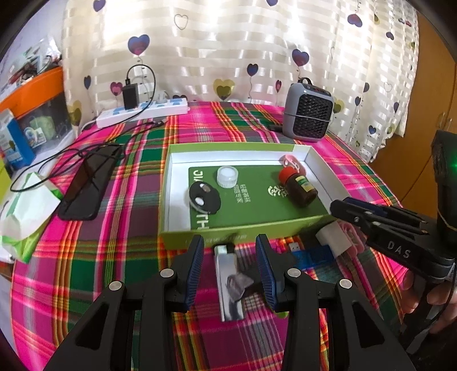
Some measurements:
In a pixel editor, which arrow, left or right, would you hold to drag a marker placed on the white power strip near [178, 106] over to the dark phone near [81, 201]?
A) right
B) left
B
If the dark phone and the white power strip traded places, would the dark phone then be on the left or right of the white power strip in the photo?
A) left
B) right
B
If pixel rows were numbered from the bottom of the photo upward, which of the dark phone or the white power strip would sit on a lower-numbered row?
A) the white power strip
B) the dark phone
B
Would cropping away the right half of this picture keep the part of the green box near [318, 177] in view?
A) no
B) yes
A
